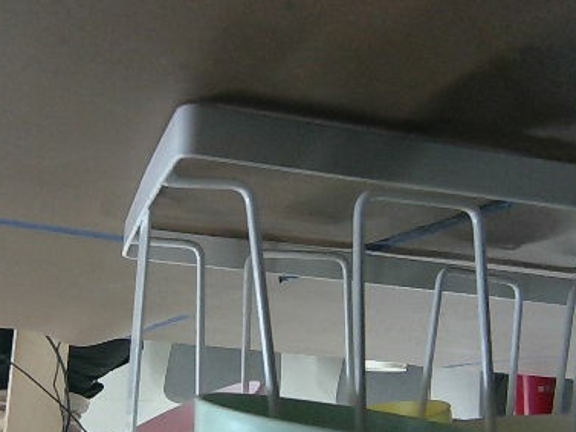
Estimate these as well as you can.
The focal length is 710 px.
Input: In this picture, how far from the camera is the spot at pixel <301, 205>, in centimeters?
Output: 26.7 cm
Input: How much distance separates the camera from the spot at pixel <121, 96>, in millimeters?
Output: 182 mm
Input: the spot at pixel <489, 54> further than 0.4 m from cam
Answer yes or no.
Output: no
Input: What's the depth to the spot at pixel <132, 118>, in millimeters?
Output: 194 mm
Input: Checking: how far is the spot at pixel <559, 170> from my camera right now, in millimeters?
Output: 216 mm
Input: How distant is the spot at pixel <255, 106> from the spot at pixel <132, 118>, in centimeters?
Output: 3.5 cm
